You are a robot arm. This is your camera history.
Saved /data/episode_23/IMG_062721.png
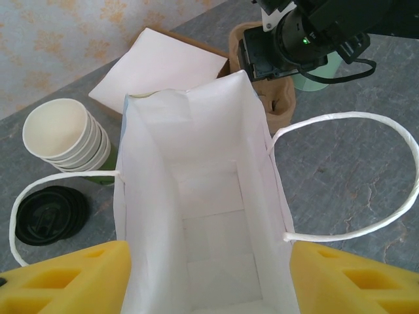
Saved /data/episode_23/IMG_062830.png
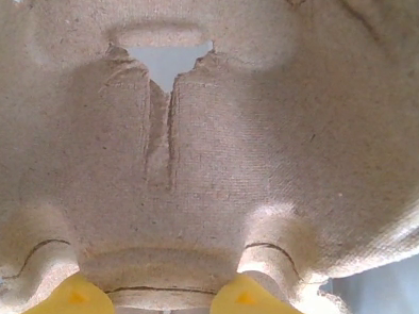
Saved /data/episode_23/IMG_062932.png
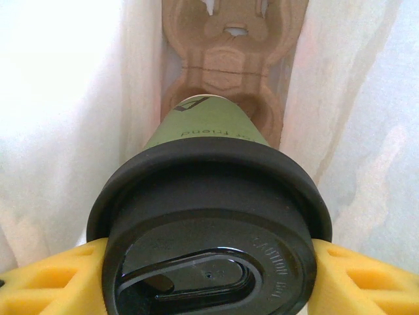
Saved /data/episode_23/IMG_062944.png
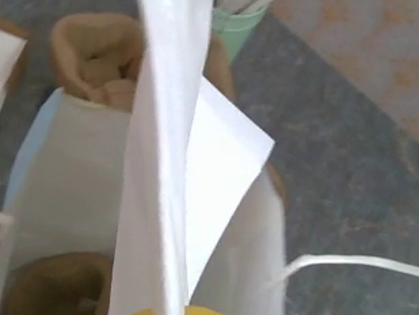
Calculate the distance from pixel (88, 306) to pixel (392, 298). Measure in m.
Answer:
0.340 metres
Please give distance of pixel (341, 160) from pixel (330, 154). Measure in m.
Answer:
0.016 metres
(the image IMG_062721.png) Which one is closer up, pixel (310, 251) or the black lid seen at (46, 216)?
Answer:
pixel (310, 251)
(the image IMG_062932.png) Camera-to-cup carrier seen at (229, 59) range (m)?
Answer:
0.211 metres
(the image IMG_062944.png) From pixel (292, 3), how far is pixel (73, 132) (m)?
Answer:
0.635 metres
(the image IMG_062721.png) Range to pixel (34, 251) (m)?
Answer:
0.447 metres
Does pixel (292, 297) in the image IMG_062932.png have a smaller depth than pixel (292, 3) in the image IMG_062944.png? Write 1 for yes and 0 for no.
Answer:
1
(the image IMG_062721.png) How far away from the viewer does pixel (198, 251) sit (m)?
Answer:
0.421 metres
